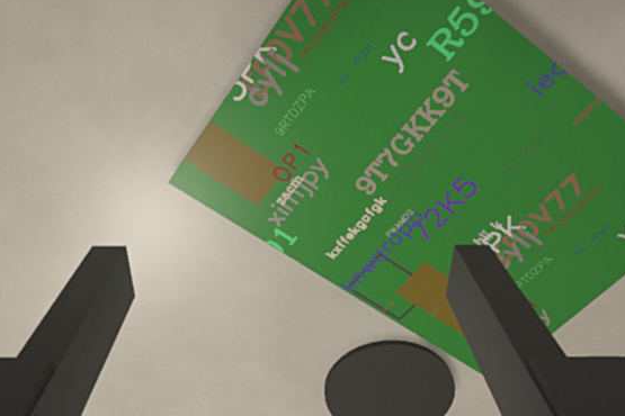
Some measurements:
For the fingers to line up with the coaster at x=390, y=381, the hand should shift 2.6 inches to the right.
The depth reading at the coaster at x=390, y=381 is 11.4 inches.
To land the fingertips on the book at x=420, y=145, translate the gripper 2.6 inches to the right, 0.2 inches up and 3.6 inches forward.
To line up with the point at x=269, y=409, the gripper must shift left.
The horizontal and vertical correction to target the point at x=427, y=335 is 3.3 inches to the right and 4.7 inches down.
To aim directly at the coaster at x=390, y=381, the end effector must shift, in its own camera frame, down.
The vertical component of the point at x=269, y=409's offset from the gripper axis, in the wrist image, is 7.8 inches down.
